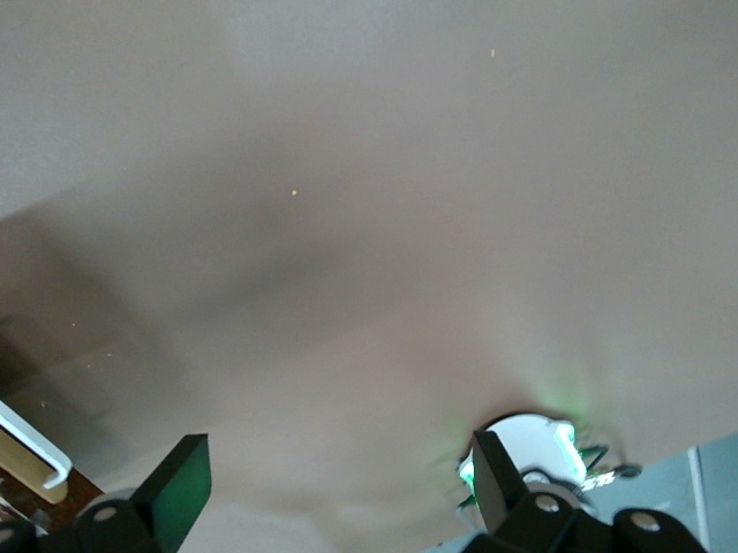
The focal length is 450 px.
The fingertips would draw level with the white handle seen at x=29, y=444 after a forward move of 9.6 inches.
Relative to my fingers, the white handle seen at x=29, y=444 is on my left.
